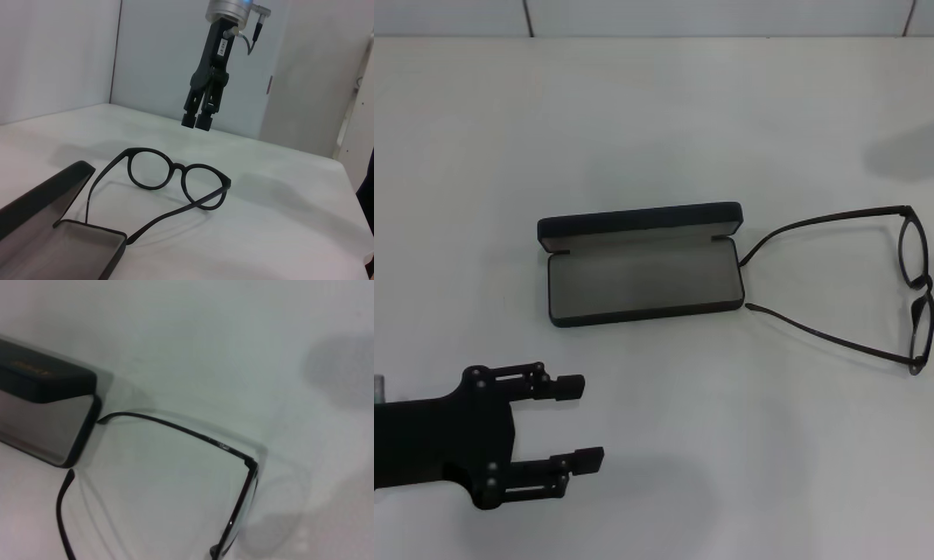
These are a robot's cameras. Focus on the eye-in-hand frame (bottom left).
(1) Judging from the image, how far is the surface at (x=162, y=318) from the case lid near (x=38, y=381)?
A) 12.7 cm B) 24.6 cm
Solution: A
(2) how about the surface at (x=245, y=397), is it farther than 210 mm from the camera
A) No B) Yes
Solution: B
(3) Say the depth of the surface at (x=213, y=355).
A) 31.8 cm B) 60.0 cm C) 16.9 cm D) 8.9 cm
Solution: A
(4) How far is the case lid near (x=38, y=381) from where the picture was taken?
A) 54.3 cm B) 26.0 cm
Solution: B
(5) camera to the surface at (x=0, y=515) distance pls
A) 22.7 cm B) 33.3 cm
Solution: B
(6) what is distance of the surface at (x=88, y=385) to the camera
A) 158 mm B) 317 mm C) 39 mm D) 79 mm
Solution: B
